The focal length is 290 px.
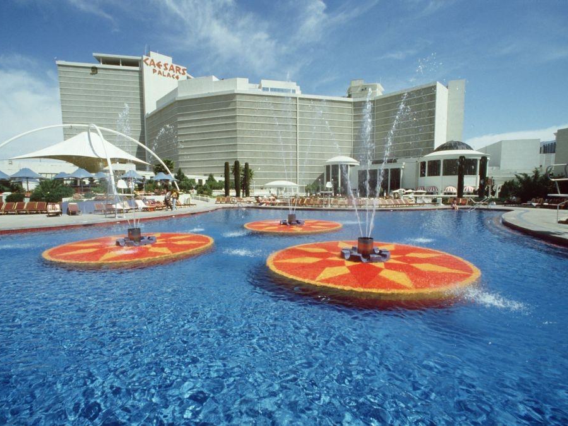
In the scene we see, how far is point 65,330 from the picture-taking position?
13.2 ft

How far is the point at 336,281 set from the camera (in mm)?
5683

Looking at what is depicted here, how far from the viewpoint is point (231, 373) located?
3122 millimetres

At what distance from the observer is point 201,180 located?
65.6 metres

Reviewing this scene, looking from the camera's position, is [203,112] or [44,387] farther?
[203,112]

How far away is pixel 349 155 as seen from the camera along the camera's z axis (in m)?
76.7

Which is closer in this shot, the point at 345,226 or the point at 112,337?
the point at 112,337

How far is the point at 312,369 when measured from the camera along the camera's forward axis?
3.20 meters

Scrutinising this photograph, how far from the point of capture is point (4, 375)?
3074 millimetres

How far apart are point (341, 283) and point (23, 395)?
4595mm

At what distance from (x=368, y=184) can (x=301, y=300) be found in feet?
196

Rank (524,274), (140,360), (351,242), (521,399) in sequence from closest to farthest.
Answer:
(521,399), (140,360), (524,274), (351,242)

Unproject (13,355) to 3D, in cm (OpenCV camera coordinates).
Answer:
(-322, 169, 343)

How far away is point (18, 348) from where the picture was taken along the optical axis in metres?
3.59

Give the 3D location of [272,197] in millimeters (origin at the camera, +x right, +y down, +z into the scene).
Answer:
(-1137, -1581, 29595)

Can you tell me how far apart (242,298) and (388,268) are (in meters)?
3.40

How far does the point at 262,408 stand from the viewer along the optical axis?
265 centimetres

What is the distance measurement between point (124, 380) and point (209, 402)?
1.01 metres

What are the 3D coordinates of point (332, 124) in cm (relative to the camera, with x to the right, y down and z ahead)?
(1261, -2286, 7427)

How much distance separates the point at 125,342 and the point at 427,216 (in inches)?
706

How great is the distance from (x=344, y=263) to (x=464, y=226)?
993 centimetres

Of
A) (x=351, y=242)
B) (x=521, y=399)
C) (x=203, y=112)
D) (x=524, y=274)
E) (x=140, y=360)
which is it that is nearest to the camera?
(x=521, y=399)

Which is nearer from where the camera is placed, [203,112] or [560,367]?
[560,367]
